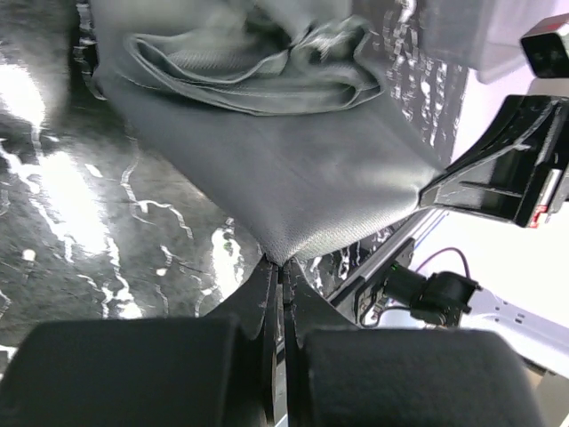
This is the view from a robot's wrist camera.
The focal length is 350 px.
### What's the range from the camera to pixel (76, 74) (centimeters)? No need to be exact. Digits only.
18

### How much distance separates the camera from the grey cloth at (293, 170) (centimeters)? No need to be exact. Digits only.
19

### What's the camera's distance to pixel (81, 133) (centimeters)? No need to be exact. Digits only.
19

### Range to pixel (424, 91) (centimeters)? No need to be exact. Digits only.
51

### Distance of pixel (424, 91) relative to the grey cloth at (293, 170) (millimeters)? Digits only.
410

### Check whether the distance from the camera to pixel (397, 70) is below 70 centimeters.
yes

